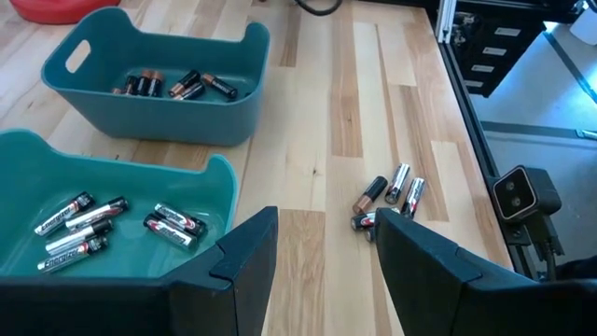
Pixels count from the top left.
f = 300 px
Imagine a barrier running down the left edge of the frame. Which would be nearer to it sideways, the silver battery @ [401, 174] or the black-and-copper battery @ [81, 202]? The black-and-copper battery
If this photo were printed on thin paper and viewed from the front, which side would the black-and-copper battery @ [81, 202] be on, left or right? Left
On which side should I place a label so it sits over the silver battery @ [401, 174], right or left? Right
